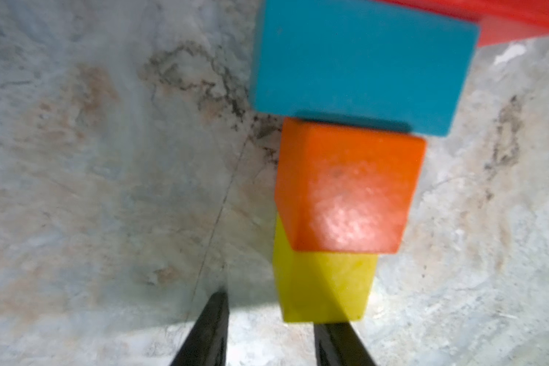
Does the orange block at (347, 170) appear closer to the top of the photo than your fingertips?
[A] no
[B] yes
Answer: [B]
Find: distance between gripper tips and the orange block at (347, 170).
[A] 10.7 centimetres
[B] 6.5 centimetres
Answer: [B]
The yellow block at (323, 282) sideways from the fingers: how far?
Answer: right: 1.5 centimetres
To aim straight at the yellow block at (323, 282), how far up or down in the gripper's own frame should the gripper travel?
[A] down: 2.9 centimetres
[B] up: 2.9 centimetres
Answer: [B]
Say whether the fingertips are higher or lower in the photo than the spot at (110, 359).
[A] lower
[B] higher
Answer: [B]
